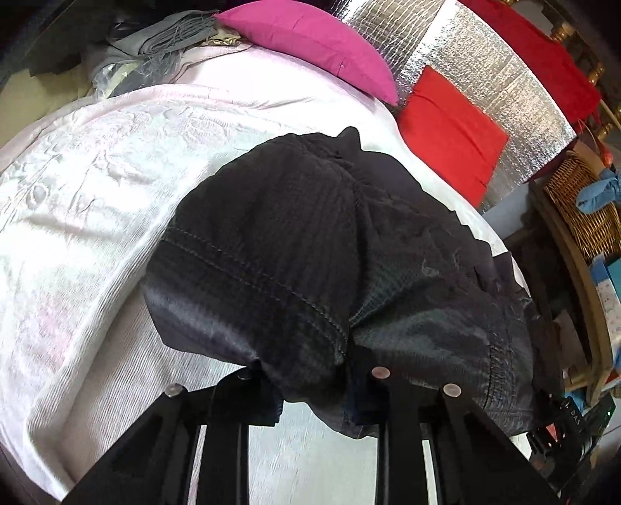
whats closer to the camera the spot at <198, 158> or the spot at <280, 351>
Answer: The spot at <280, 351>.
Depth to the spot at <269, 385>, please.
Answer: ~7.8 cm.
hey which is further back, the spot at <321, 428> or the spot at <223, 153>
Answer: The spot at <223, 153>.
